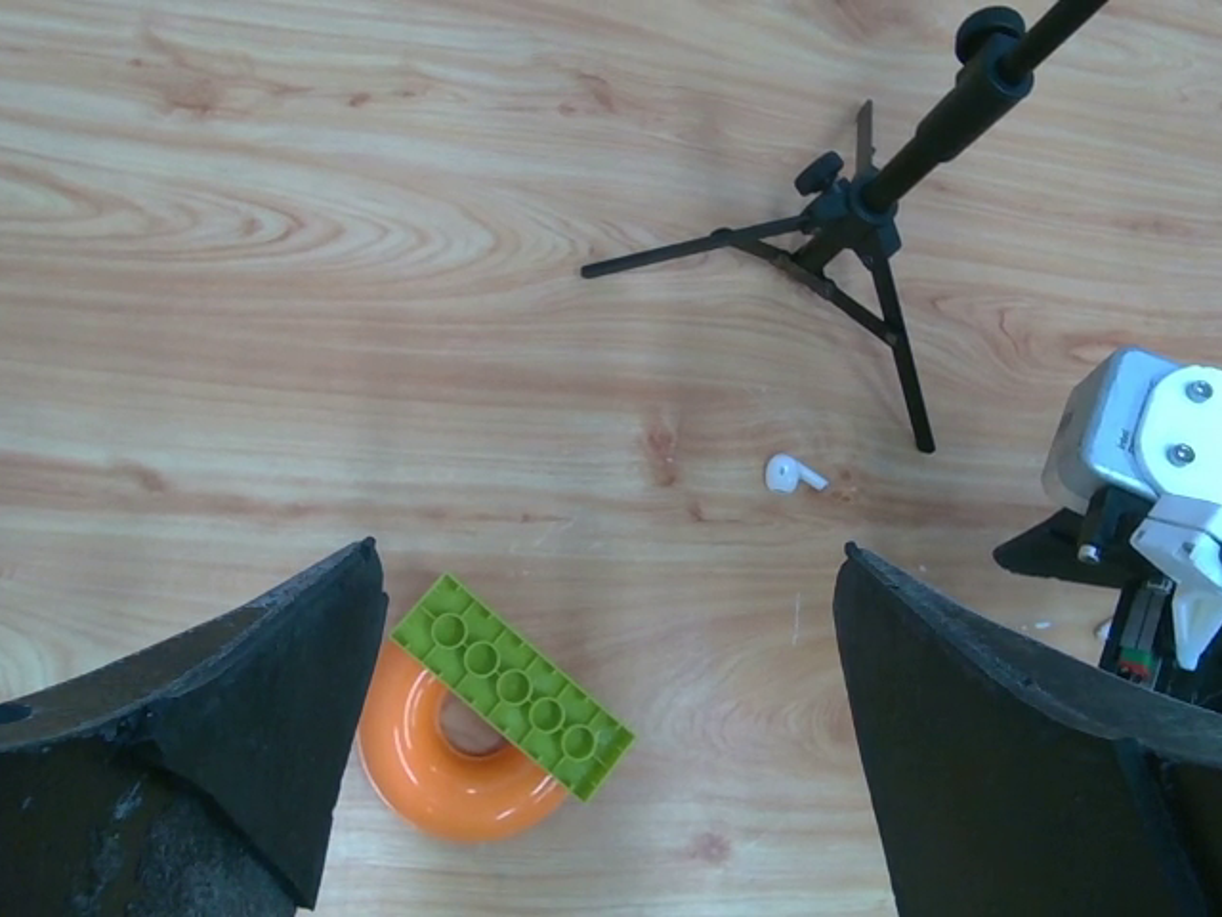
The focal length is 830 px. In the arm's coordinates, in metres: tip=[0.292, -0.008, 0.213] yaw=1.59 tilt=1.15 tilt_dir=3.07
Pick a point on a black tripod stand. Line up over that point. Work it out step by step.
Black tripod stand: pixel (846, 220)
Going straight down, the gripper lands at: (511, 622)
Error right in the image ≈ 0.128 m
Error up in the image ≈ 0.166 m
Image right, in the arm's axes = (cos(yaw), sin(yaw)) = (cos(1.59), sin(1.59)) = (-0.019, 1.000)
Image up, in the arm's axes = (-sin(yaw), cos(yaw)) = (-1.000, -0.019)
Move = error right × image right + error up × image up = 0.128 × (-0.019, 1.000) + 0.166 × (-1.000, -0.019) = (-0.168, 0.125) m
New position = tip + move = (0.292, -0.008) + (-0.168, 0.125) = (0.124, 0.117) m
Length of the move = √((-0.168)² + 0.125²) = 0.209 m
Already lined up (within 0.02 m)? 0.209 ≥ 0.02, so no
